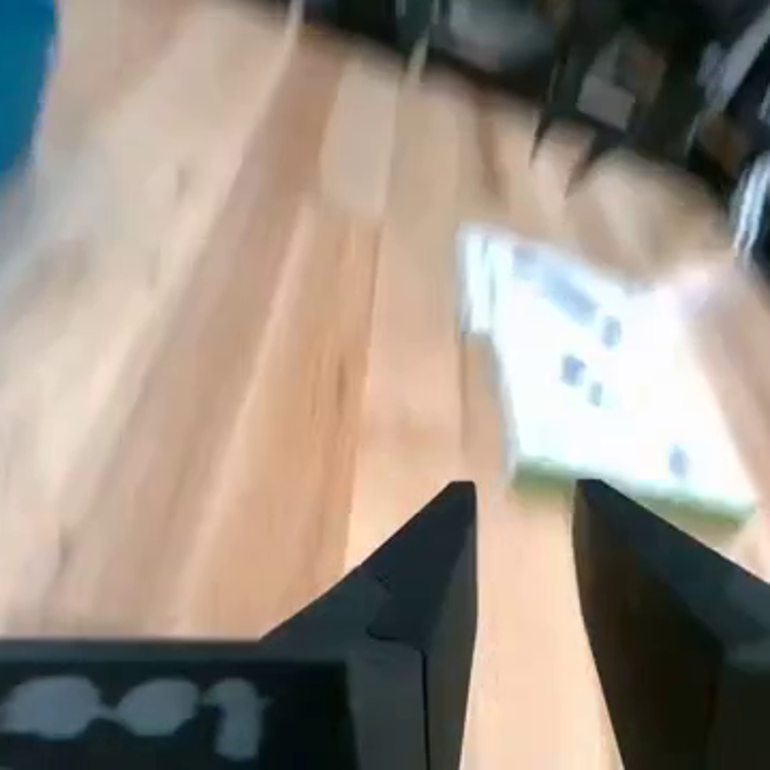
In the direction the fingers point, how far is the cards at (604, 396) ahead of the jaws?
About 0.22 meters.

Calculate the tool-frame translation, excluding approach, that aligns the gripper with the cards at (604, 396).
Right 0.05 meters, down 0.06 meters.

